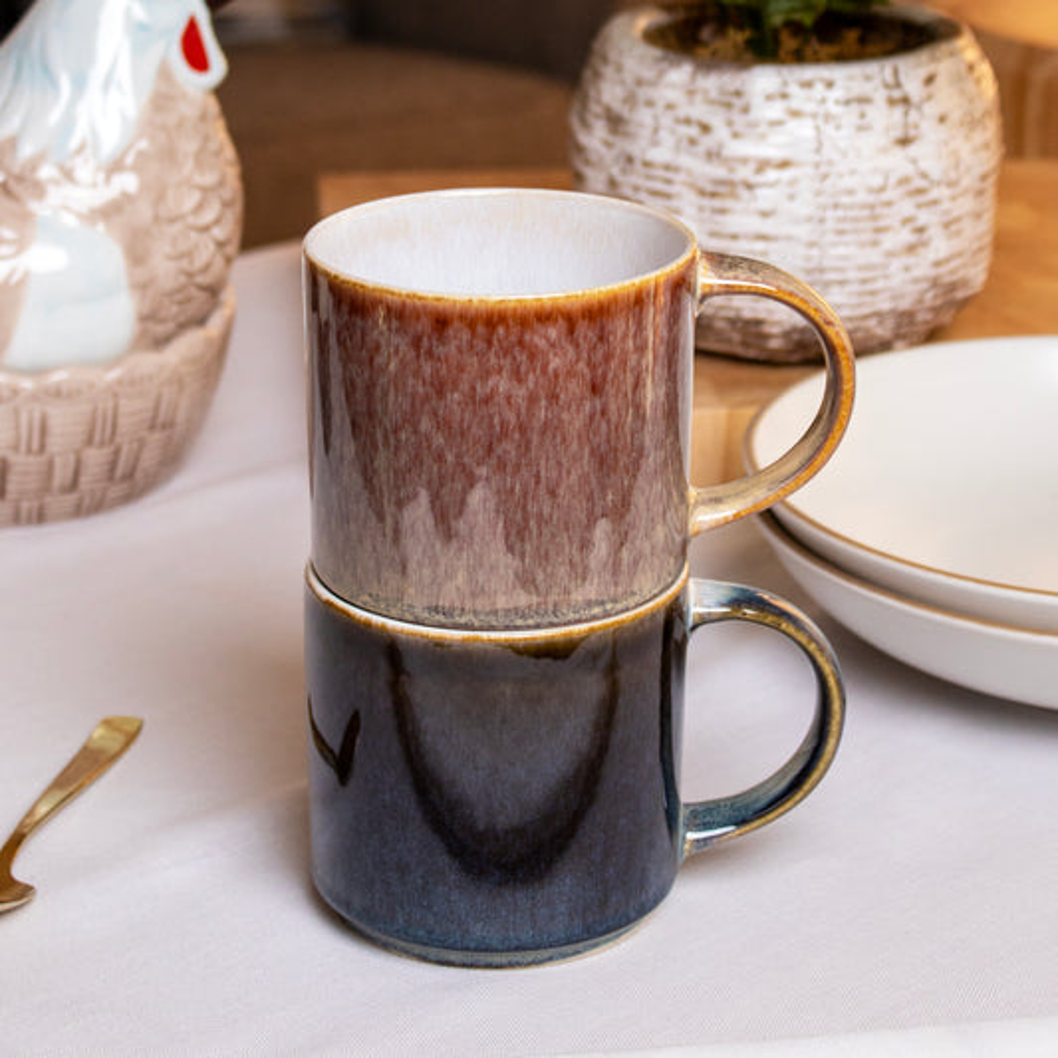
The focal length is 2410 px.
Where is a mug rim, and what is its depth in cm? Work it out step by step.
Pixel: (501, 195)
Opposite edges: (302, 251), (695, 243)
Size in pixels = √((695 − 302)² + (251 − 243)²) = 393 px
Real size ≈ 8.6 cm
Distance = focal length × real size ÷ size in pixels = 2410 × 8.6 ÷ 393 = 52.7 cm
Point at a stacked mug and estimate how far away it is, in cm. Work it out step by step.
Pixel: (525, 564)
Opposite edges: (513, 963), (530, 195)
Size in pixels = √((530 − 513)² + (963 − 195)²) = 768 px
Real size ≈ 17.0 cm
Distance = focal length × real size ÷ size in pixels = 2410 × 17.0 ÷ 768 = 53.3 cm
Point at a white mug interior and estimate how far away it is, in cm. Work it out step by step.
Pixel: (499, 245)
Opposite edges: (304, 245), (693, 241)
Size in pixels = √((693 − 304)² + (245 − 241)²) = 389 px
Real size ≈ 9.1 cm
Distance = focal length × real size ÷ size in pixels = 2410 × 9.1 ÷ 389 = 56.4 cm
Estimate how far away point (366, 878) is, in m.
0.55
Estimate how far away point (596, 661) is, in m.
0.53
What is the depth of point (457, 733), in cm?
53.3
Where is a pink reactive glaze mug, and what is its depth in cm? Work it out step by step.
Pixel: (523, 403)
Opposite edges: (312, 439), (848, 352)
Size in pixels = √((848 − 312)² + (439 − 352)²) = 543 px
Real size ≈ 11.7 cm
Distance = focal length × real size ÷ size in pixels = 2410 × 11.7 ÷ 543 = 51.9 cm
